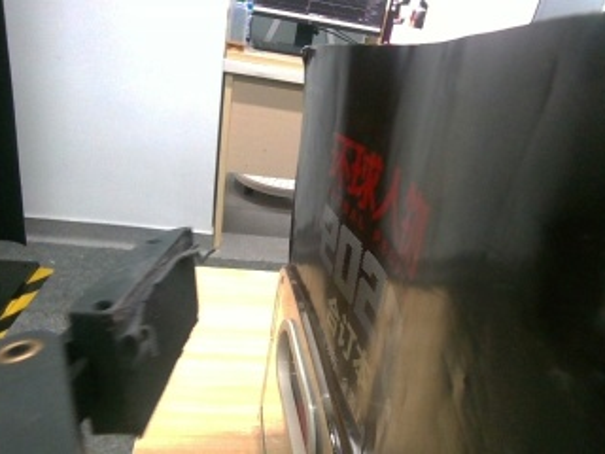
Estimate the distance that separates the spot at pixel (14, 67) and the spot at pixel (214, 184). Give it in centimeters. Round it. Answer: 71 cm
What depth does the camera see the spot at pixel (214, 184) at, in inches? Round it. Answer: 60 in
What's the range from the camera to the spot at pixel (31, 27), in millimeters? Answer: 1235 mm
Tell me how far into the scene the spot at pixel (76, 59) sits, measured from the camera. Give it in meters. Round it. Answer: 1.29 m
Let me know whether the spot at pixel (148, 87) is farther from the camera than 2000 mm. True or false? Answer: False
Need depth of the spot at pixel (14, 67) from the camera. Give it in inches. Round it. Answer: 50 in
